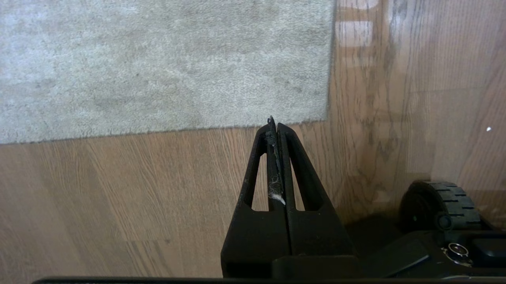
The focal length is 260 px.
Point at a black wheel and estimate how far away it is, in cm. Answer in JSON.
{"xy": [436, 208], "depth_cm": 45.1}
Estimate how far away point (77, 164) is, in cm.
54.5
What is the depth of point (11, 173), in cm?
56.1
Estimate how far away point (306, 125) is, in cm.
49.7
